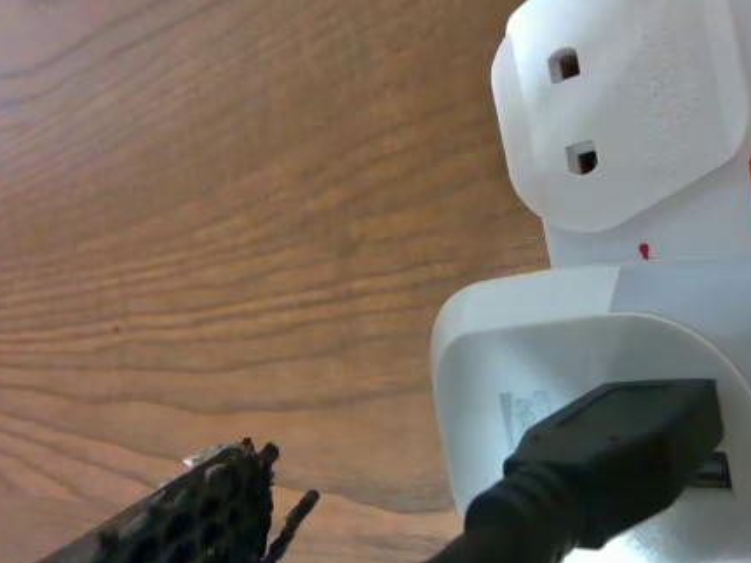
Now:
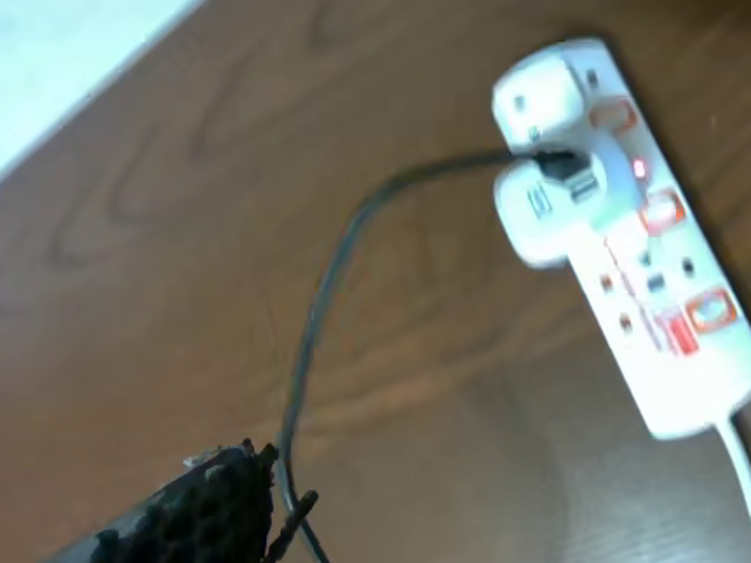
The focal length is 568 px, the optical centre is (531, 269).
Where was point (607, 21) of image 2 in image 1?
out of view
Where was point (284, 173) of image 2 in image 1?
[151, 66]
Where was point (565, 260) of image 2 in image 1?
hidden
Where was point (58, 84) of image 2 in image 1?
out of view
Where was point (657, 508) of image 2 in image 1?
out of view
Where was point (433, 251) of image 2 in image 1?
[355, 301]
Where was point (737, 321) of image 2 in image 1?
out of view
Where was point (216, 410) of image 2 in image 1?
[61, 398]
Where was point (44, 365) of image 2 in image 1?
out of view
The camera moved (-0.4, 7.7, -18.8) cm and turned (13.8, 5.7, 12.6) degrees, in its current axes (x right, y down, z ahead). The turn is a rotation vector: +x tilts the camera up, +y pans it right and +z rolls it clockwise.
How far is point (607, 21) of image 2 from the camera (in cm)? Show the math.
Same point in image 1: out of view, so can't triangulate
Estimated depth ≈ 31.7 cm
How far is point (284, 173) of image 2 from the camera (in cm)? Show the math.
Same point in image 1: (151, 66)
Lens distortion: small
Without the rotation = (151, 66) rotated by (-13.8, -5.7, -12.6) degrees = (58, 295)
Disparity in x = 58 - 284 = -226 px
Pixels from centre = 58 - 531 = -473 px
Depth = (focal length · move right - pixels from centre · move ahead) / disparity = (568 · (-0.4) - (-473) · (-18.8)) / (-226) = (-227.2 - 8892.4) / (-226) = -9119.6 / (-226) = 40.4 cm
